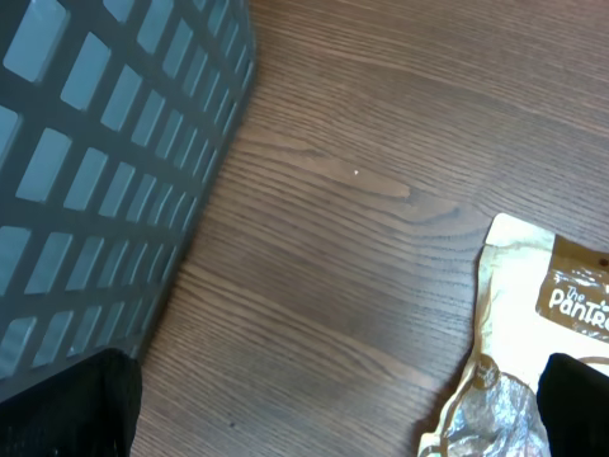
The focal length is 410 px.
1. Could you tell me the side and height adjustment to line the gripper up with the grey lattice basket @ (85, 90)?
I'd say 8.9 cm to the left and 5.2 cm up.
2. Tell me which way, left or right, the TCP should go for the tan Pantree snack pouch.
Right!
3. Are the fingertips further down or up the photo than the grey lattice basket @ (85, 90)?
In the photo, the fingertips appear further down.
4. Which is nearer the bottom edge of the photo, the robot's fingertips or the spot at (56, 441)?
The spot at (56, 441) is nearer the bottom of the photo than the robot's fingertips.
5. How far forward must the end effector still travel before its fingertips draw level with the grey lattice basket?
8.6 cm from the fingertips.
